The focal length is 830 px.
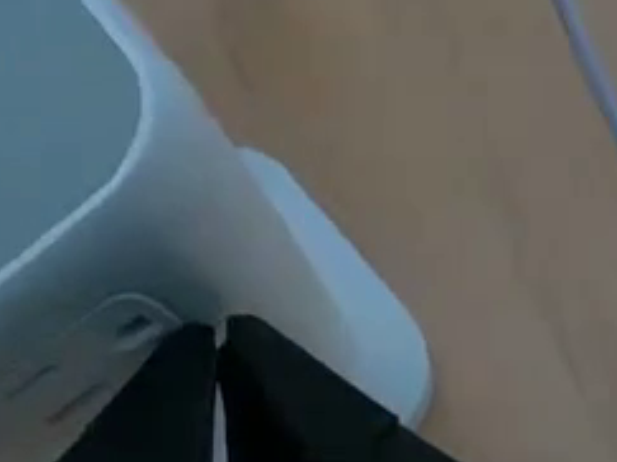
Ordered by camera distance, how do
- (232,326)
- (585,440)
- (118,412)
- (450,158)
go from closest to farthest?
(118,412) → (232,326) → (585,440) → (450,158)

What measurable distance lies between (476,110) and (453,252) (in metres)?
0.04

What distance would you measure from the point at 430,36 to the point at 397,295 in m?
0.08

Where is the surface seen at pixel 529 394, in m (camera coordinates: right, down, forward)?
(0.050, 0.038, 0.207)

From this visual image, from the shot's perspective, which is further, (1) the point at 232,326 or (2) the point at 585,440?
(2) the point at 585,440

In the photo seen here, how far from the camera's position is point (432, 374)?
21.2 cm

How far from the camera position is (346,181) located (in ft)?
0.77

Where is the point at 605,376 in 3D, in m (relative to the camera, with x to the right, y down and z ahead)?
(0.065, 0.033, 0.205)

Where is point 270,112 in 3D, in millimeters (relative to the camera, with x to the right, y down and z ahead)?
(-12, -35, 246)

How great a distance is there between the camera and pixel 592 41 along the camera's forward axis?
0.23 meters

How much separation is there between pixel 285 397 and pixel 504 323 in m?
0.14

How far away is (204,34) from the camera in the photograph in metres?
0.26

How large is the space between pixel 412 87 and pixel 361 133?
19 millimetres

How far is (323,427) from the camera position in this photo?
74mm

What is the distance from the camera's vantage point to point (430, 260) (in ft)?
0.73

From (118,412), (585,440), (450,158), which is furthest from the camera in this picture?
(450,158)

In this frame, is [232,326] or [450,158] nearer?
[232,326]

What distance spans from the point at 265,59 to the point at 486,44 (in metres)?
0.06

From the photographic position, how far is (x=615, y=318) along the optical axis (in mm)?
209

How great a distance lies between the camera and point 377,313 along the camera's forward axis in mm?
202

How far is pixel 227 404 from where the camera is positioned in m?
0.09

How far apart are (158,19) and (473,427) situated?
15.7cm

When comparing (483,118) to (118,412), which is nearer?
(118,412)
